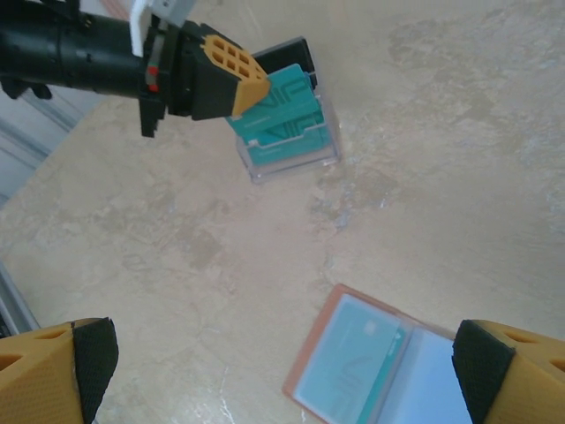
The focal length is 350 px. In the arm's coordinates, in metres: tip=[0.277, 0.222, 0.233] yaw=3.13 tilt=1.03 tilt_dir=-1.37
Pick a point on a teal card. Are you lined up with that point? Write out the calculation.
Teal card: pixel (353, 352)
Going straight down, the gripper lands at: (376, 385)
Gap right in the picture ≈ -0.016 m
Gap up in the picture ≈ 0.025 m
Picture right, in the arm's axes = (cos(yaw), sin(yaw)) = (cos(3.13), sin(3.13)) = (-1.000, 0.012)
Picture up, in the arm's axes = (-sin(yaw), cos(yaw)) = (-0.012, -1.000)
Move = gap right × picture right + gap up × picture up = -0.016 × (-1.000, 0.012) + 0.025 × (-0.012, -1.000) = (0.016, -0.025) m
Target = tip + move = (0.277, 0.222) + (0.016, -0.025) = (0.293, 0.197) m
Distance to move = √(0.016² + (-0.025)²) = 0.030 m
Lined up (within 0.02 m)? 0.030 ≥ 0.02, so no
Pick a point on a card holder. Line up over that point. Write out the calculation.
Card holder: pixel (433, 375)
Going straight down, the gripper lands at: (376, 385)
Gap right in the picture ≈ 0.041 m
Gap up in the picture ≈ 0.005 m
Picture right, in the arm's axes = (cos(yaw), sin(yaw)) = (cos(3.13), sin(3.13)) = (-1.000, 0.012)
Picture up, in the arm's axes = (-sin(yaw), cos(yaw)) = (-0.012, -1.000)
Move = gap right × picture right + gap up × picture up = 0.041 × (-1.000, 0.012) + 0.005 × (-0.012, -1.000) = (-0.041, -0.005) m
Target = tip + move = (0.277, 0.222) + (-0.041, -0.005) = (0.236, 0.217) m
Distance to move = √((-0.041)² + (-0.005)²) = 0.041 m
Lined up before the move (within 0.02 m)? 0.041 ≥ 0.02, so no
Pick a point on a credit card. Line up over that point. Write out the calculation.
Credit card: pixel (278, 97)
Going straight down, the gripper lands at: (376, 385)
Gap right in the picture ≈ -0.054 m
Gap up in the picture ≈ 0.254 m
Picture right, in the arm's axes = (cos(yaw), sin(yaw)) = (cos(3.13), sin(3.13)) = (-1.000, 0.012)
Picture up, in the arm's axes = (-sin(yaw), cos(yaw)) = (-0.012, -1.000)
Move = gap right × picture right + gap up × picture up = -0.054 × (-1.000, 0.012) + 0.254 × (-0.012, -1.000) = (0.051, -0.255) m
Target = tip + move = (0.277, 0.222) + (0.051, -0.255) = (0.328, -0.033) m
Distance to move = √(0.051² + (-0.255)²) = 0.260 m
Lined up before the move (within 0.02 m)? 0.260 ≥ 0.02, so no
